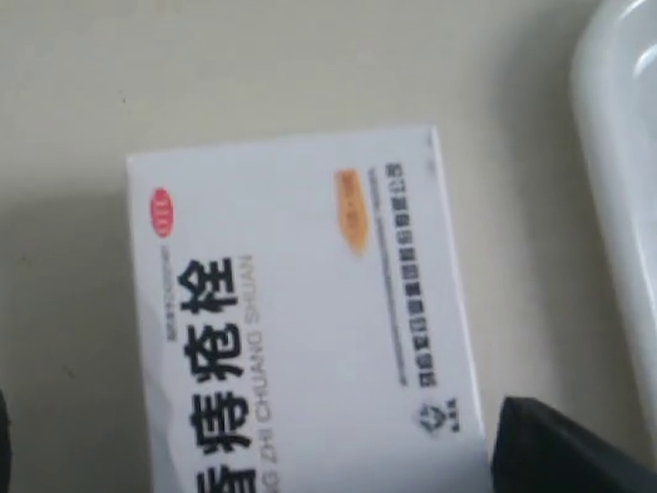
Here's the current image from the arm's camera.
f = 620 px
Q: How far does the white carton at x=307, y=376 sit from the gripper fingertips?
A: 1.1in.
